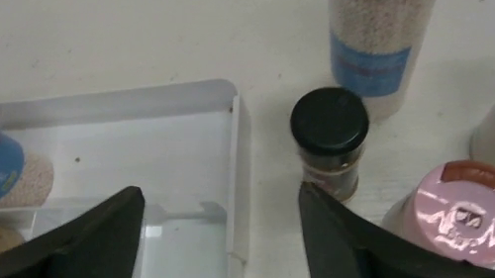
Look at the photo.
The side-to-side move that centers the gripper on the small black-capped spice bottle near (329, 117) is 2.2 inches right.
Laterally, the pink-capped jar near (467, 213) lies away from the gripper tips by 4.2 inches right.
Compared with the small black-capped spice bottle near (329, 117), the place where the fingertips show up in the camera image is lower.
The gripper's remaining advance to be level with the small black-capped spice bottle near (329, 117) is 2.3 inches.
